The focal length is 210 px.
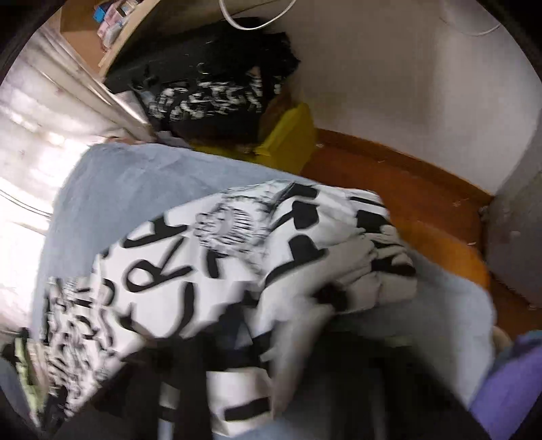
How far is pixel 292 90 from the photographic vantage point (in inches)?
24.27

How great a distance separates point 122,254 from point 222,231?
0.487 feet

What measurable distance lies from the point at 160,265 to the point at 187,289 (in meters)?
0.046

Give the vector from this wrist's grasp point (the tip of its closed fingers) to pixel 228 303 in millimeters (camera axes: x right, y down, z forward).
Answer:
(-30, 11, 2)

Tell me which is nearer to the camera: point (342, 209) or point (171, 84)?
point (342, 209)

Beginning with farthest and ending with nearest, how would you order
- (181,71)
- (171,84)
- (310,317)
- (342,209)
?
(171,84) > (181,71) > (342,209) > (310,317)

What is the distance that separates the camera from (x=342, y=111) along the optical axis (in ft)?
2.032

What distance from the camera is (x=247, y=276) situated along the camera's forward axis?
13.3cm

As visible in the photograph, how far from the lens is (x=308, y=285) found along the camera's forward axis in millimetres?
85

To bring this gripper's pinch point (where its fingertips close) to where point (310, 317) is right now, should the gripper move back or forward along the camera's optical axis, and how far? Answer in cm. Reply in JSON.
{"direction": "back", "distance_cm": 5.2}

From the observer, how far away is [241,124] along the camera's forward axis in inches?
20.09

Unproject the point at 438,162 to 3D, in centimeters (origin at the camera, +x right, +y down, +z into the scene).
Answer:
(60.8, -25.6, 54.3)

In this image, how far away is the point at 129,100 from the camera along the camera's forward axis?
724mm

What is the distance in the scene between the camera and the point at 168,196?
0.214m

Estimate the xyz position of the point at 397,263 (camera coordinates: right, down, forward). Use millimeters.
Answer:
(65, 16, 93)

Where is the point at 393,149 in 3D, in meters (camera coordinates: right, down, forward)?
(0.457, -0.313, 0.637)

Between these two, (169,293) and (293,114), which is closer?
(169,293)

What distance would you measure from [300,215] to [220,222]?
0.077 metres

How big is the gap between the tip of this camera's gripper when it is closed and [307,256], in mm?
47

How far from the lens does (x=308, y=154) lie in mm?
819

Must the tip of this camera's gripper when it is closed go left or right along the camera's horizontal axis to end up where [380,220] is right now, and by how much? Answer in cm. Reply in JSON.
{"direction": "right", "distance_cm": 6.4}

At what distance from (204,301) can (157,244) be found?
8.9cm

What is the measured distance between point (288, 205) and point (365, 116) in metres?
0.677

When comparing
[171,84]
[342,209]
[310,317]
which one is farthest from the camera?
[171,84]

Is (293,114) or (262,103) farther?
(293,114)

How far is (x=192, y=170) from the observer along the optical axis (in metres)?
0.221

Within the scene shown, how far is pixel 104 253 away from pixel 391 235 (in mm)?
317
